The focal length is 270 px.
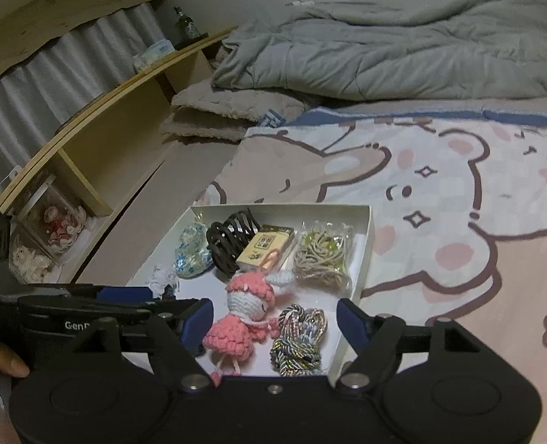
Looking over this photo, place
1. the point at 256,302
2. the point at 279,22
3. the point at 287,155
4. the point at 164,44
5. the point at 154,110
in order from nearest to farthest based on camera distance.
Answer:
the point at 256,302 → the point at 287,155 → the point at 279,22 → the point at 164,44 → the point at 154,110

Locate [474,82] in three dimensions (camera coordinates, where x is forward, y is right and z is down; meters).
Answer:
(0.468, 0.489, -0.354)

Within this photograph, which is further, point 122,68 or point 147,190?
point 122,68

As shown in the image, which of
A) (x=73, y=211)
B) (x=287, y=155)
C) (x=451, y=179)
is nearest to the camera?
(x=451, y=179)

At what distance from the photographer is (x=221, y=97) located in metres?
0.709

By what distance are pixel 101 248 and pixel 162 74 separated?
869 mm

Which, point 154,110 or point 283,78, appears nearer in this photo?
point 283,78

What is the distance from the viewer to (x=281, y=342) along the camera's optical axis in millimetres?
232

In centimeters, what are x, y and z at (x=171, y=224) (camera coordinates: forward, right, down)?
(57.2, -22.3, 0.4)

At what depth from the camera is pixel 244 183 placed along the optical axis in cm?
54.1

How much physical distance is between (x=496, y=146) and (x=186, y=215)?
556mm

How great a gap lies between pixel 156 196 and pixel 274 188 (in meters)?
0.372

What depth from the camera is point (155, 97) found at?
1.041 m

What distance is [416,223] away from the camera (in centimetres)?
31.5

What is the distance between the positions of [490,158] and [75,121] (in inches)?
36.41

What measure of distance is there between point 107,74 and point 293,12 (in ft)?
2.591

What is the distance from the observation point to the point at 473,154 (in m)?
0.344

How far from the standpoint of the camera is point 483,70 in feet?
1.456

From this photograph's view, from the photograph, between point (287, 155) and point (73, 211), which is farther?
point (73, 211)

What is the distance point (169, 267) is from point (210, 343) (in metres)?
0.213

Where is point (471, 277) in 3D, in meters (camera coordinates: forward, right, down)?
(0.232, 0.211, 0.056)

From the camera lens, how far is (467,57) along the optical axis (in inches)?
18.13

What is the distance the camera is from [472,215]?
281 mm
